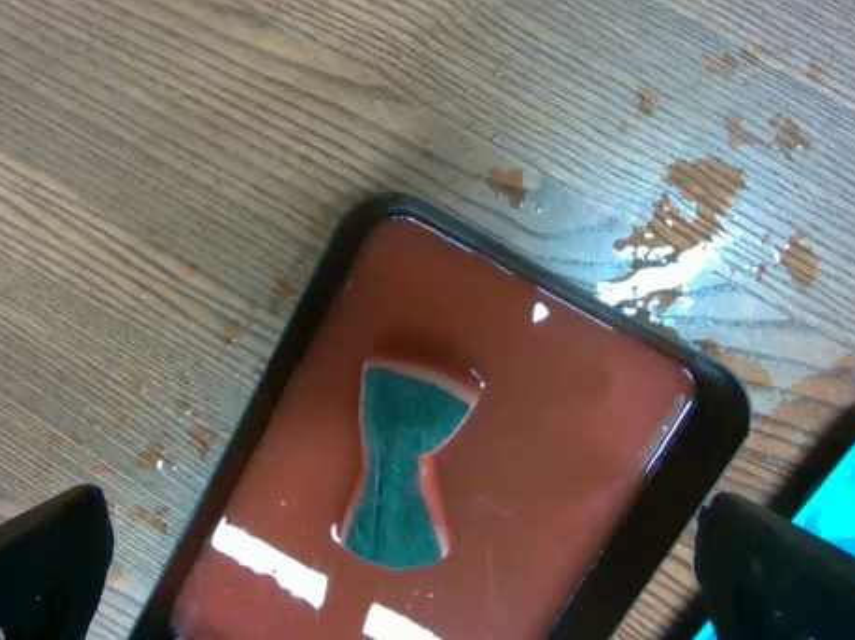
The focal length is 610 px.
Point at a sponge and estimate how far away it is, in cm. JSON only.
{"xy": [417, 400], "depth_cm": 26.4}
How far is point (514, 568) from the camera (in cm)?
29.9
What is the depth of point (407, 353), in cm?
28.9
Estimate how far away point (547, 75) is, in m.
0.273
